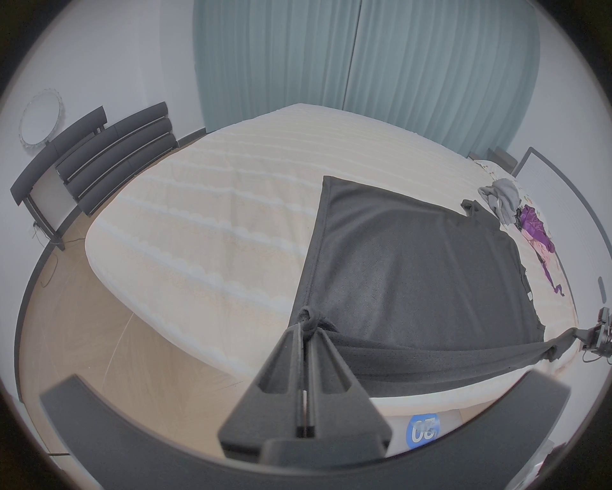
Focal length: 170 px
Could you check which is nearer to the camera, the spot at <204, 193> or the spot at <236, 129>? the spot at <204, 193>
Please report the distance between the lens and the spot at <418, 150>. approx. 23.8 in
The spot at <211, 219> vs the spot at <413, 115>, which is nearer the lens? the spot at <211, 219>
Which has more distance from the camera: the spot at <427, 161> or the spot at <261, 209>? the spot at <427, 161>
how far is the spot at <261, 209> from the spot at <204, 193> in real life approx. 4.9 in
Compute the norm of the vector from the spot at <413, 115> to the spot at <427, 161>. approx. 40.3 in
